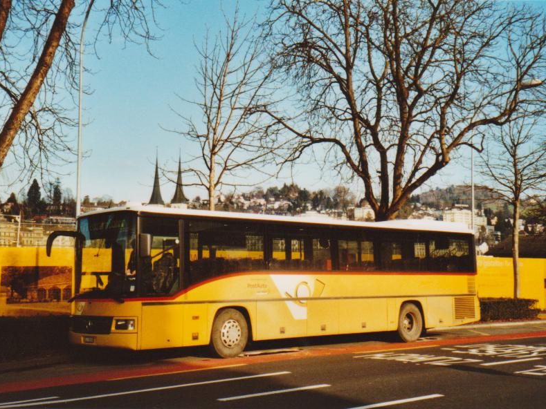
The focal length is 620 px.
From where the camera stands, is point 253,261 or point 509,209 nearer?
point 253,261

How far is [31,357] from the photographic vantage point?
12.9 meters

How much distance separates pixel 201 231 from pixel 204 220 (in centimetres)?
24

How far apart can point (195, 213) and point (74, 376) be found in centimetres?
394

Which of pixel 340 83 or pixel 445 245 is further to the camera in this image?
pixel 340 83

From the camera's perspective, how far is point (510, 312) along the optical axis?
25554 millimetres

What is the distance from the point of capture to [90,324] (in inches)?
480

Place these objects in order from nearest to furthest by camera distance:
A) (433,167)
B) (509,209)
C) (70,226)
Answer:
(433,167) → (70,226) → (509,209)

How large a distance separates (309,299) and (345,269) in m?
1.47

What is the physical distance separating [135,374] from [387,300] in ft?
26.1

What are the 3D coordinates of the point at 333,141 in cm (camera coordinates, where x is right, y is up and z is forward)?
(215, 224, 2185)

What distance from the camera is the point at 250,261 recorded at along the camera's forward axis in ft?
45.0

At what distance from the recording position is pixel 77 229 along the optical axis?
42.6ft

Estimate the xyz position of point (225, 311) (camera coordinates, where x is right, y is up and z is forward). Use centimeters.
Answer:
(-103, -229, 1321)

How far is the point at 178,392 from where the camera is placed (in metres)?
8.84

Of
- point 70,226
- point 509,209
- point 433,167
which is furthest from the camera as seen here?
point 509,209

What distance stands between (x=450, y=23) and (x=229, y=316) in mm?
12483

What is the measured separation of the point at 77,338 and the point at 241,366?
3464mm

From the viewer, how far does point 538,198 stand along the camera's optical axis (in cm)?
3206

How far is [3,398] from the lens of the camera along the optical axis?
8595 millimetres

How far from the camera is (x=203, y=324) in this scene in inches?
500

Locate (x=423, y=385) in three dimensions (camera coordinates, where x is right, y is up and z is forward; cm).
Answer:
(232, -280, 958)

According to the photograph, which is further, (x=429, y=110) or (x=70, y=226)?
(x=70, y=226)
